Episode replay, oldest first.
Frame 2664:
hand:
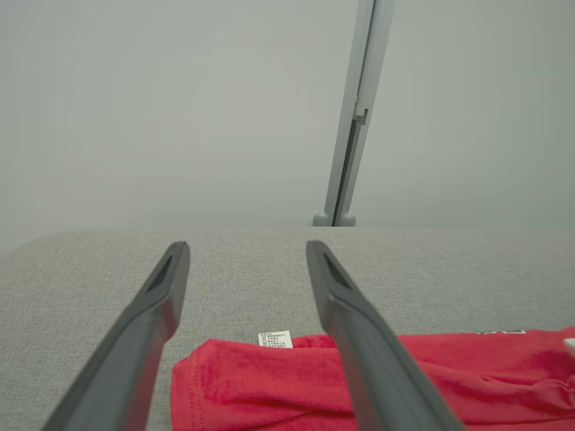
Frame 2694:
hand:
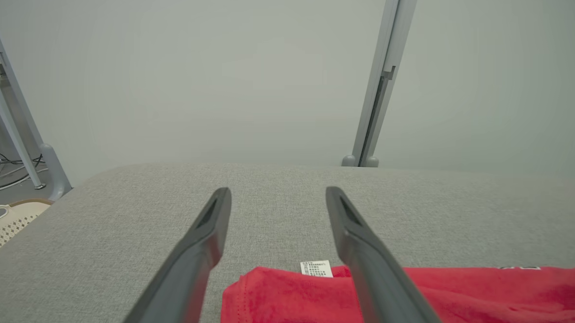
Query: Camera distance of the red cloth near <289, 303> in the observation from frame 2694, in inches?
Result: 6.5
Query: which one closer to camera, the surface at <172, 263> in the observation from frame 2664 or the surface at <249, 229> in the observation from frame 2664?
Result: surface at <172, 263> in the observation from frame 2664
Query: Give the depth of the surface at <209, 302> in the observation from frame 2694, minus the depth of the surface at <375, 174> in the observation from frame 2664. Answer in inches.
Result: -23.5
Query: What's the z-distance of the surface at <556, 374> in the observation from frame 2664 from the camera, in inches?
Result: 8.8
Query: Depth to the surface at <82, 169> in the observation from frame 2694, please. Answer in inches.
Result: 30.2
